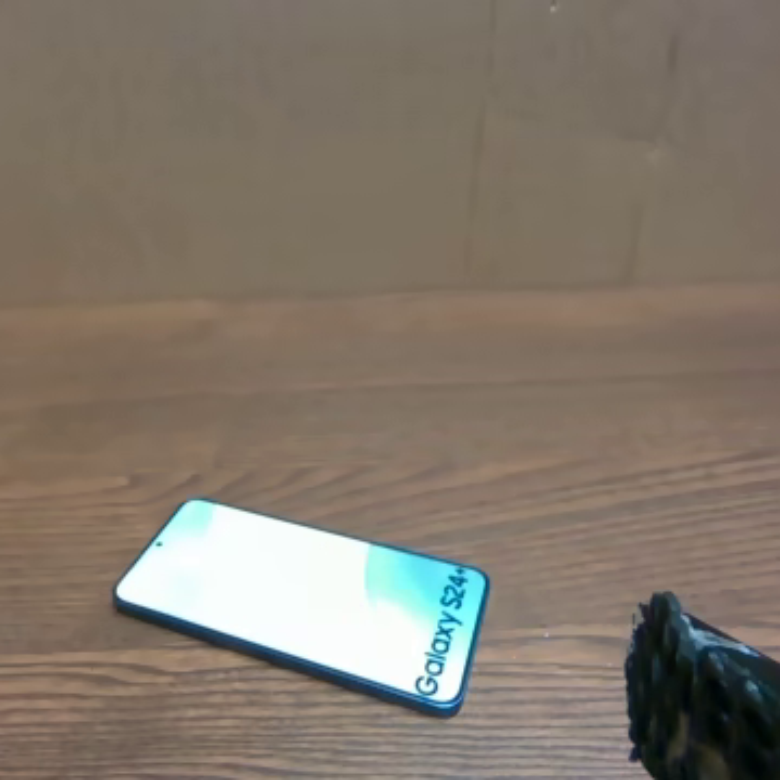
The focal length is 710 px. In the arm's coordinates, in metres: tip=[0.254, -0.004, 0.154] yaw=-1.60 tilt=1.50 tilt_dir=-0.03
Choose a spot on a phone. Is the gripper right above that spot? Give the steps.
Phone: at (354, 609)
Where the gripper would land: below the image
Error right in the image ≈ 0.019 m
Error up in the image ≈ 0.147 m
Image right, in the arm's axes = (cos(yaw), sin(yaw)) = (cos(-1.60), sin(-1.60)) = (-0.029, -1.000)
Image up, in the arm's axes = (-sin(yaw), cos(yaw)) = (1.000, -0.029)
Move = error right · image right + error up · image up = 0.019 · (-0.029, -1.000) + 0.147 · (1.000, -0.029) = (0.146, -0.023) m
Goal = tip + move = (0.254, -0.004) + (0.146, -0.023) = (0.400, -0.027) m
Length of the move = √(0.146² + (-0.023)²) = 0.148 m
Lined up (within 0.02 m)? 0.148 ≥ 0.02, so no
